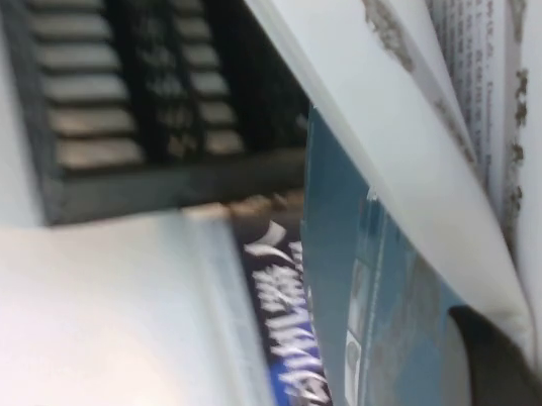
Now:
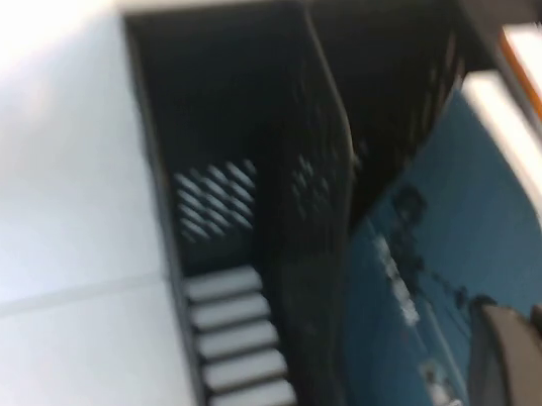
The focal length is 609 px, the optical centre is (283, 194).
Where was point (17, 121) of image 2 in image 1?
out of view
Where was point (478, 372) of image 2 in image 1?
on the gripper
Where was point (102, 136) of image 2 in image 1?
out of view
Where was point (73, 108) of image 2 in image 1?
out of view
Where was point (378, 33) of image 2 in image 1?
out of view
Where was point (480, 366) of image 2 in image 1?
on the gripper
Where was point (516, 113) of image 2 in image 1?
out of view
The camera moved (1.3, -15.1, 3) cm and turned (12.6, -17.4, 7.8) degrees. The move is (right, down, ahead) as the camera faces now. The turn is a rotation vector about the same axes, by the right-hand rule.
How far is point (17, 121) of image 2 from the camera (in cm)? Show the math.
Match in image 1: out of view, so can't triangulate
Depth by eye: about 35.4 cm
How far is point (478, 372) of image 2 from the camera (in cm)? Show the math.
Match in image 1: it moves with the camera, so can't triangulate
Depth by eye: about 10.9 cm
